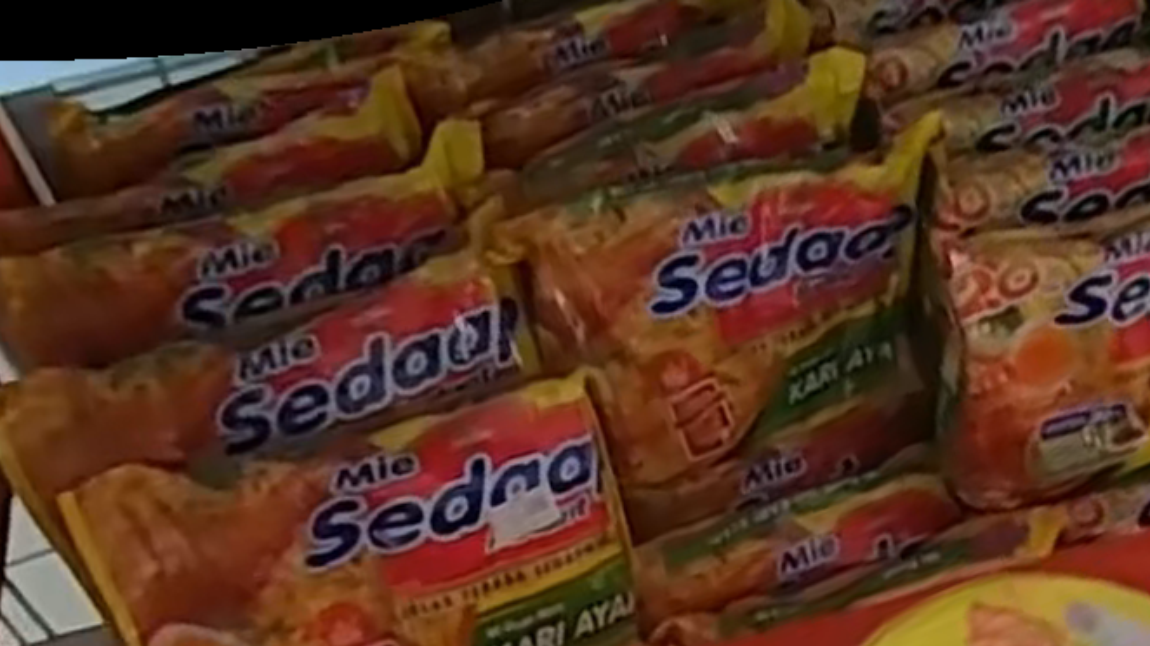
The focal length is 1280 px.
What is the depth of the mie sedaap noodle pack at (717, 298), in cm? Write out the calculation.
Edge pixels: (493, 242), (941, 125)
Actual size ≈ 15.9 cm
Apparent size = sqrt((941 - 493)^2 + (242 - 125)^2) = 463 px
Distance = focal length * actual size / apparent size = 1280 * 15.9 / 463 = 44.0 cm
